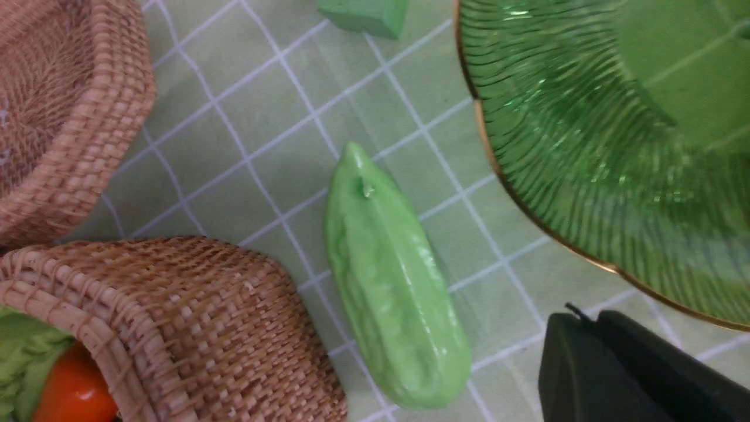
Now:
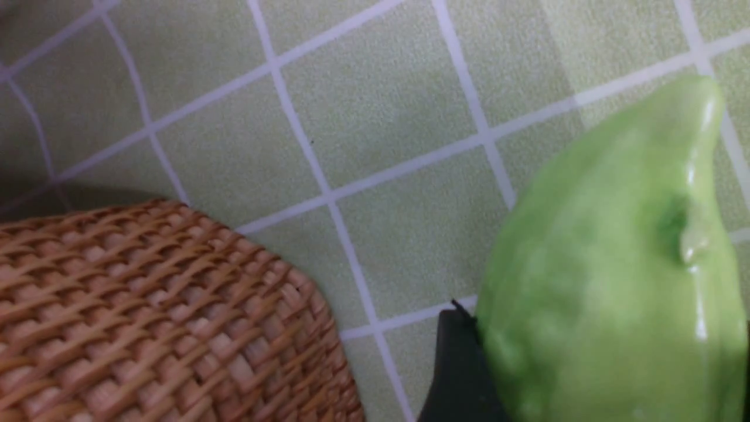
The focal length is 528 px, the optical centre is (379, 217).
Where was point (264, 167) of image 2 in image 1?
[247, 210]
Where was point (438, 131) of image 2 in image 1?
[329, 178]
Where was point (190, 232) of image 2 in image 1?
[212, 244]
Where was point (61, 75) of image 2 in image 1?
[129, 181]
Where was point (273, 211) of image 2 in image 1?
[253, 231]
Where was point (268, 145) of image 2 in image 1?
[247, 199]
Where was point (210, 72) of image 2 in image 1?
[214, 168]
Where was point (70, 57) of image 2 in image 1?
[134, 171]
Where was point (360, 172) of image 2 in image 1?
[295, 203]
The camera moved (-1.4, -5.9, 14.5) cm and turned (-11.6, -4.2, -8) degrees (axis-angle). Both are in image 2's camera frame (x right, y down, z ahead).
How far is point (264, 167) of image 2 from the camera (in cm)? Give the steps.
Match in image 1: (247, 210)
Lens distortion: small
Corrected for the turn = (247, 210) rotated by (11.6, 4.2, 8) degrees = (294, 87)
Shift in y = 87 - 167 = -80 px
Pixels from centre = 87 - 217 = -130 px
Depth = (focal length * move down - pixels from centre * move ahead) / shift = (528 * (-5.9) - (-130) * 14.5) / (-80) = (-3115.2 - (-1885)) / (-80) = -1230.2 / (-80) = 15.4 cm
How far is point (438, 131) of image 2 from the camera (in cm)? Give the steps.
Match in image 1: (329, 178)
Lens distortion: small
Corrected for the turn = (329, 178) rotated by (11.6, 4.2, 8) degrees = (380, 64)
Shift in y = 64 - 131 = -67 px
Pixels from centre = 64 - 217 = -153 px
Depth = (focal length * move down - pixels from centre * move ahead) / shift = (528 * (-5.9) - (-153) * 14.5) / (-67) = (-3115.2 - (-2218.5)) / (-67) = -896.7 / (-67) = 13.4 cm
